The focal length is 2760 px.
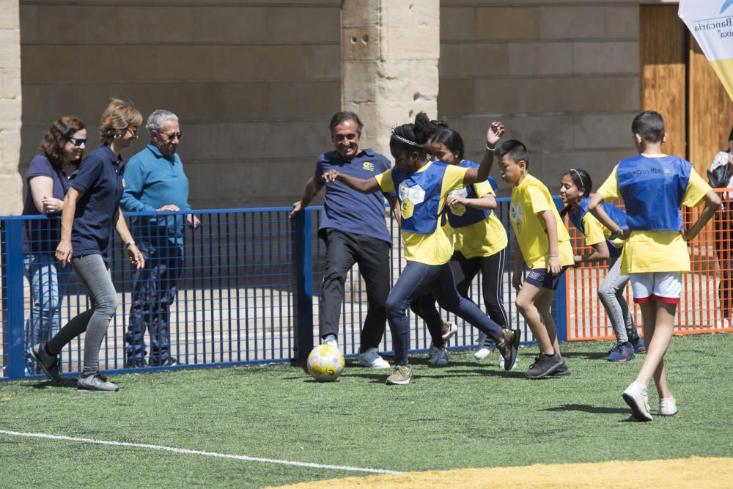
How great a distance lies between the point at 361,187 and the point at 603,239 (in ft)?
7.94

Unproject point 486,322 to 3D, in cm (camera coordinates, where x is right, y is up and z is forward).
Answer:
(88, -57, 2027)

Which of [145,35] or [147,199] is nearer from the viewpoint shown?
[147,199]

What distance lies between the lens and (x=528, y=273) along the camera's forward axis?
1964cm

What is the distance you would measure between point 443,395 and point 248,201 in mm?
16461

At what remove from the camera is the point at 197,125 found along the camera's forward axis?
3409 cm

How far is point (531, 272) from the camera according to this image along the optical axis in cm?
1952

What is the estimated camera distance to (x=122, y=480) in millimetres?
13562

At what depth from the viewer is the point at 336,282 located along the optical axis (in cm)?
2042

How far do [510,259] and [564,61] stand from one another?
14333 mm

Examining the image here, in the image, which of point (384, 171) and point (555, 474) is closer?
point (555, 474)

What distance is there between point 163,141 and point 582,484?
30.6 ft

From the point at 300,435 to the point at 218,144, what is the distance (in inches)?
740

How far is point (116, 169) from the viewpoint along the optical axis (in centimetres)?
1891

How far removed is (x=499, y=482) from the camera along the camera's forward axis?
42.6 ft

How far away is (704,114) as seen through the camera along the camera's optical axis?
37.2 metres

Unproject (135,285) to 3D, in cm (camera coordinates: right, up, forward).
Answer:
(-173, -31, 2077)

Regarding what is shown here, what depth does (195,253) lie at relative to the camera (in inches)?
830

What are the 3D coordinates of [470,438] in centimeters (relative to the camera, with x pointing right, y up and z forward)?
(58, -109, 1545)

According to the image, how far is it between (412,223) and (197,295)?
2.82 m

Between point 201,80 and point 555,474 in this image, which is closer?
point 555,474

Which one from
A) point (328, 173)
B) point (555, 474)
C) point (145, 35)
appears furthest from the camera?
point (145, 35)

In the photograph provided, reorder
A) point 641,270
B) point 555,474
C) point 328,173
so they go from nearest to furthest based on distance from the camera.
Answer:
point 555,474 < point 641,270 < point 328,173
